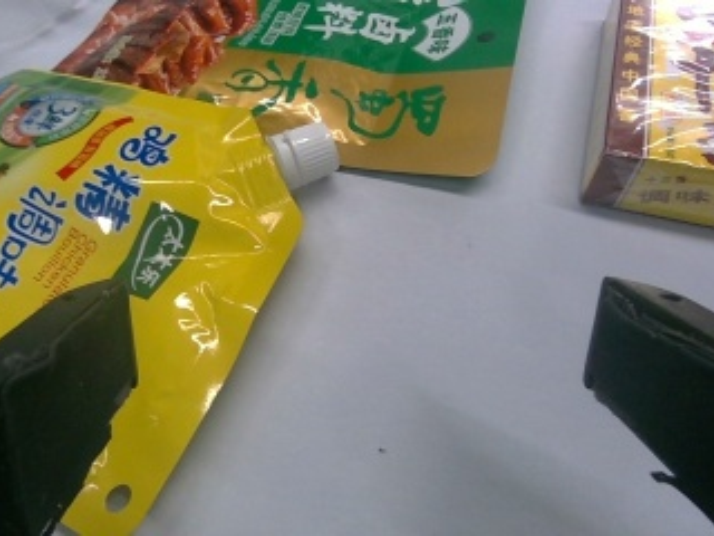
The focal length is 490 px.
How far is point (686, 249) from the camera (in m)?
0.16
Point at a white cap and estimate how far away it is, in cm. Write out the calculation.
Pixel: (304, 146)
Edge pixels: (280, 163), (334, 141)
Apparent span = √((334 − 280)² + (163 − 141)²) = 58 px
Physical span ≈ 2.1 cm
Depth = focal length × physical span ÷ apparent span = 490 × 2.1 ÷ 58 = 17.7 cm
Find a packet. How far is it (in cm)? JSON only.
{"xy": [61, 184], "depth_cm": 17.2}
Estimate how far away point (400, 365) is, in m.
0.15
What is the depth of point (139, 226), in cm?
16.3
